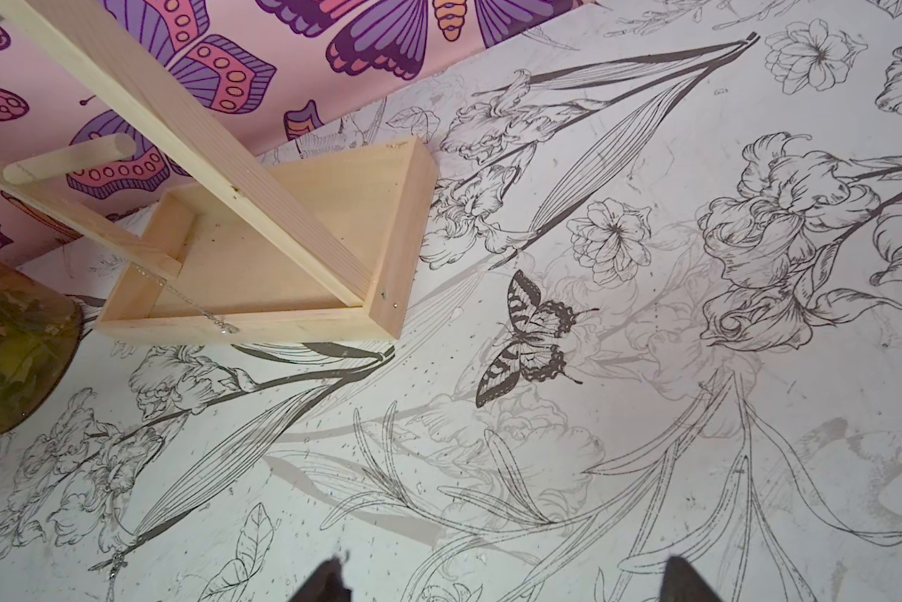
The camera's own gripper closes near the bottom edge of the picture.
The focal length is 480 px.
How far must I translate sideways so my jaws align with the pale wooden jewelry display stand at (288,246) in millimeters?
Left by 123 mm.
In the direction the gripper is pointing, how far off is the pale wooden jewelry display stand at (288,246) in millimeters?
Around 201 mm.
